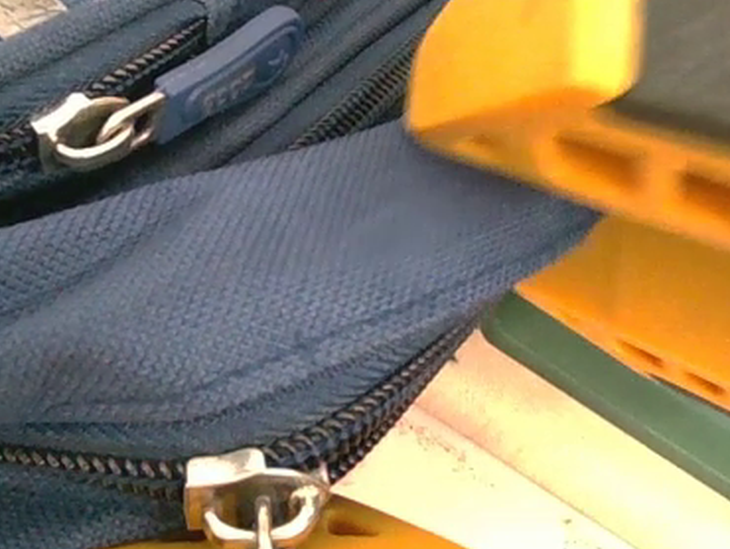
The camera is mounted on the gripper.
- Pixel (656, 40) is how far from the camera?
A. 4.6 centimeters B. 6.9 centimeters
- B.
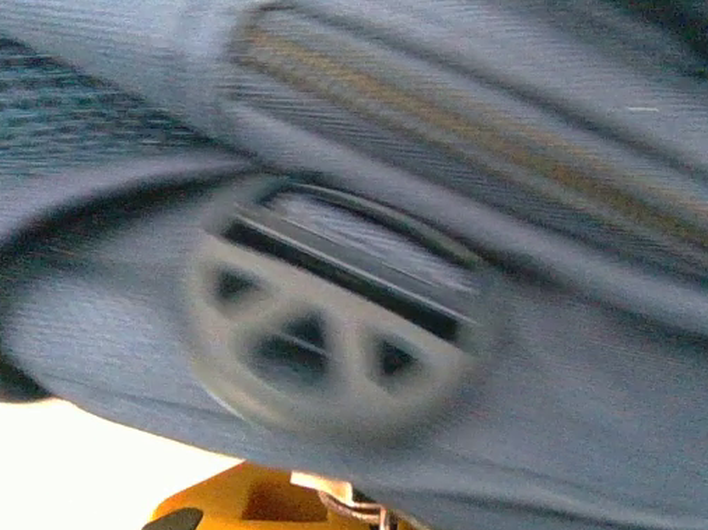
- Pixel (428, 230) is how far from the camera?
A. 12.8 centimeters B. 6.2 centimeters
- B.
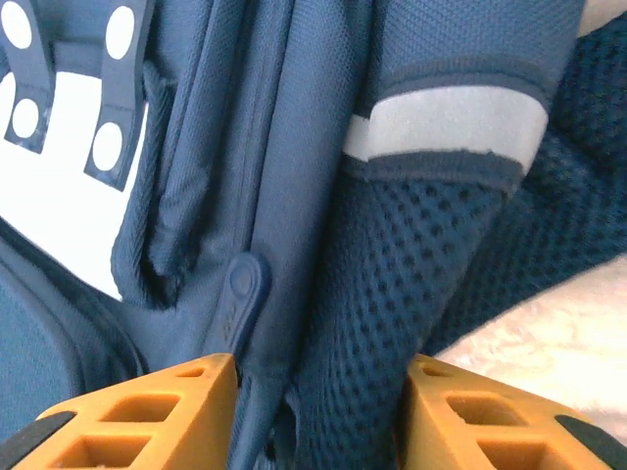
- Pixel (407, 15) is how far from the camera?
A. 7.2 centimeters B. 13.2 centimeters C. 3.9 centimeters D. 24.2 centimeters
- A.
